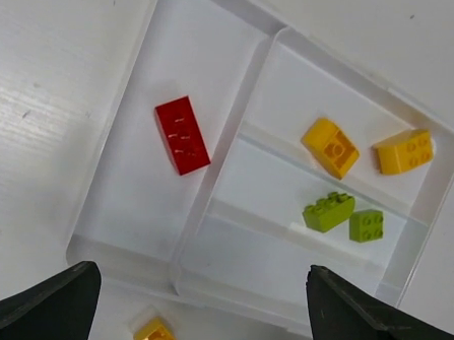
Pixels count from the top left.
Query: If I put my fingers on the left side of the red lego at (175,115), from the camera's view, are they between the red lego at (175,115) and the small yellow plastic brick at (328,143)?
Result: no
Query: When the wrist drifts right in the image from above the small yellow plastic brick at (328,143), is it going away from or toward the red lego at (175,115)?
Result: away from
